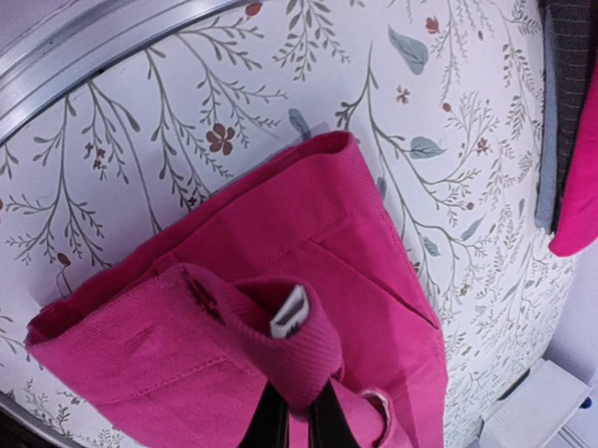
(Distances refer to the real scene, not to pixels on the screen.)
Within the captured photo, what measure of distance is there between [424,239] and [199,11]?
0.197 metres

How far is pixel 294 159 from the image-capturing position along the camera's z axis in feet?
0.500

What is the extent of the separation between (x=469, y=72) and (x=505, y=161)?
88mm

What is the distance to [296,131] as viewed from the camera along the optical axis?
15.0cm

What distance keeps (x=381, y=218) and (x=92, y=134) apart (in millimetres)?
155

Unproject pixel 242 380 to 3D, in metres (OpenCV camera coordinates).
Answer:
(-0.031, 0.093, 0.167)

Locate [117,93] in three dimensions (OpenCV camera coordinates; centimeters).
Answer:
(-7.6, -5.4, 11.3)

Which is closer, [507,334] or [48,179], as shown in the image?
[48,179]

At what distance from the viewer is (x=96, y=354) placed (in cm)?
13.2

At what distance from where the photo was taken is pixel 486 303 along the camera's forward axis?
300mm

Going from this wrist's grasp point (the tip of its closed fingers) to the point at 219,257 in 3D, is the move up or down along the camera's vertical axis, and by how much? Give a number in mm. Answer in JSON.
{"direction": "up", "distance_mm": 33}

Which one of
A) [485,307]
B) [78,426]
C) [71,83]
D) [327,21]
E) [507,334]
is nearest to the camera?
[71,83]

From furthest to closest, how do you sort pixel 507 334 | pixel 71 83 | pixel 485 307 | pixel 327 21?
pixel 507 334
pixel 485 307
pixel 327 21
pixel 71 83

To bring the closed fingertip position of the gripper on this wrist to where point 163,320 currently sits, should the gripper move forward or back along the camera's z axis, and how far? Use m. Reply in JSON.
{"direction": "forward", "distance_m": 0.045}

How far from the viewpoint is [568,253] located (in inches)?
9.60

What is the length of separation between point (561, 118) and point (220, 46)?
0.870 ft

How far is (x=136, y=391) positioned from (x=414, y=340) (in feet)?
0.661

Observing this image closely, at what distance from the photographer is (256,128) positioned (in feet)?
0.468

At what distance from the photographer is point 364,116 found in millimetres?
160

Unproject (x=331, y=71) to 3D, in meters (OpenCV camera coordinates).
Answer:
(0.017, -0.072, 0.144)

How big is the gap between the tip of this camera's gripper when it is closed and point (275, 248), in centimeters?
8.3

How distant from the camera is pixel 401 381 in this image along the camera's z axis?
0.776 feet

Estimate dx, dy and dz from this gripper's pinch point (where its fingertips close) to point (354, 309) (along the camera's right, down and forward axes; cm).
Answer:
(3.7, 0.6, 10.4)

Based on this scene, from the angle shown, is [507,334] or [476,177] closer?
[476,177]

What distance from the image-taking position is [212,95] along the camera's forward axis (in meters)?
0.130

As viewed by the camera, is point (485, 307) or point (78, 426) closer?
point (78, 426)

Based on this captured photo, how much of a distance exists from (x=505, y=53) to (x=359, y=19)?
5.14 inches
